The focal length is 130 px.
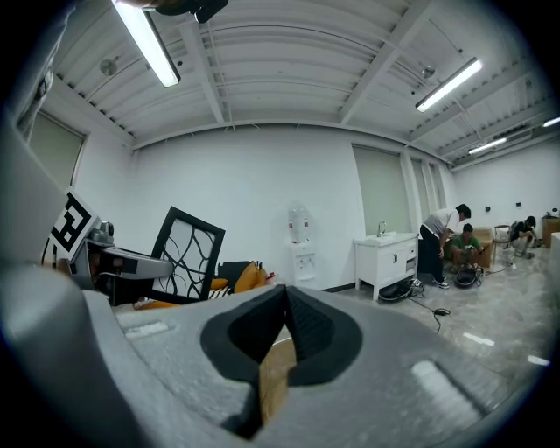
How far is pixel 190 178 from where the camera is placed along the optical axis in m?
1.806

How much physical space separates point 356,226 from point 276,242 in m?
1.321

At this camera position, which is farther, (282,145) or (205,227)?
(282,145)

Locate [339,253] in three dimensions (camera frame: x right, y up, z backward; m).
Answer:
(0.911, -0.532, -1.949)

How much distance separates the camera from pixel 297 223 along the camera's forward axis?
166.8 cm

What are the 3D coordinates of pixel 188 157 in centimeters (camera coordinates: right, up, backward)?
(-155.0, 103.8, -182.1)

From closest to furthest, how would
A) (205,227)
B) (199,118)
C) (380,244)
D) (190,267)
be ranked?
1. (190,267)
2. (205,227)
3. (380,244)
4. (199,118)

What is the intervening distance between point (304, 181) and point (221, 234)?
6.180 feet

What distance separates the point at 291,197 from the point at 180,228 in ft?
5.891

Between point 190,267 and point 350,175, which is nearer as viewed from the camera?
point 190,267

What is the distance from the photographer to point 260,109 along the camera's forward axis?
69.81 inches

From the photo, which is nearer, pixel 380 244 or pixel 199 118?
pixel 380 244

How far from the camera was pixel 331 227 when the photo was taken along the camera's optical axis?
1.960 metres

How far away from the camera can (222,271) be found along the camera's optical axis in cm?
168.1

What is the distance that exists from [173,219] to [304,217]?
156.8cm

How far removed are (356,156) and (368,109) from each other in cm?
89.3

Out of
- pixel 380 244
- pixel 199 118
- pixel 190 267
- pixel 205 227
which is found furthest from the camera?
pixel 199 118

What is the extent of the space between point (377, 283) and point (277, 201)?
71.51 inches

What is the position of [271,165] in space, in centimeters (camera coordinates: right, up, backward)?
(-15.4, 81.9, -193.6)

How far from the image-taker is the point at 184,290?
0.173m

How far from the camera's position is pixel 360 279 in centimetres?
181.9

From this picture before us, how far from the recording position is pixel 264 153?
1.939 metres

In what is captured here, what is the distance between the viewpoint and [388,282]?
4.894 ft
